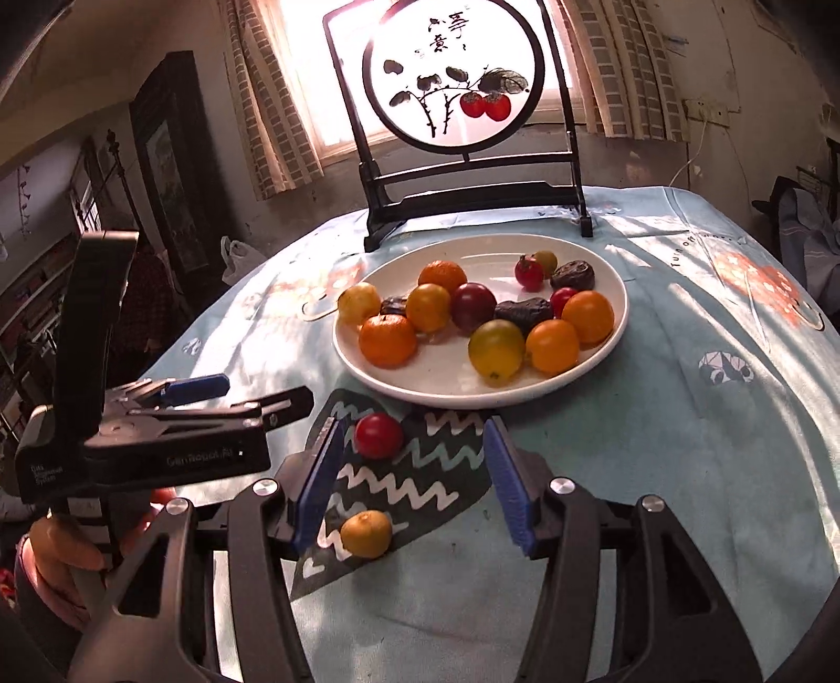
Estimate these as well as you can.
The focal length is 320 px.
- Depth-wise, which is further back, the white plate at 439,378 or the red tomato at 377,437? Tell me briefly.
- I'd go with the white plate.
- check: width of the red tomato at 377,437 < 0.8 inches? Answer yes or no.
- no
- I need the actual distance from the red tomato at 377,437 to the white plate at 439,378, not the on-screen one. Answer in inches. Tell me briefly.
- 2.7 inches or so.
